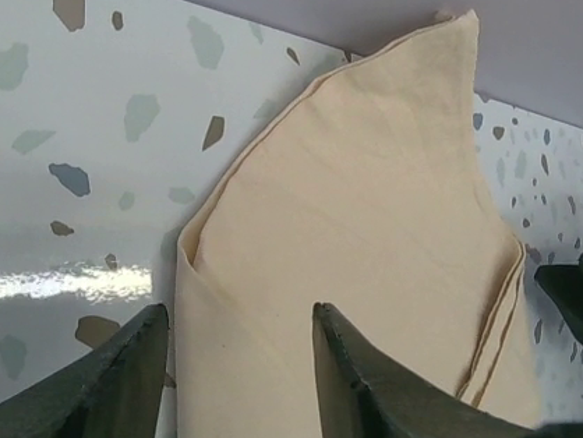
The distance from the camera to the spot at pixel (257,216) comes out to nine inches.
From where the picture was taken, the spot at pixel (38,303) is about seven inches away.
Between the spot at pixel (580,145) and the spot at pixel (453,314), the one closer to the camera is the spot at pixel (453,314).
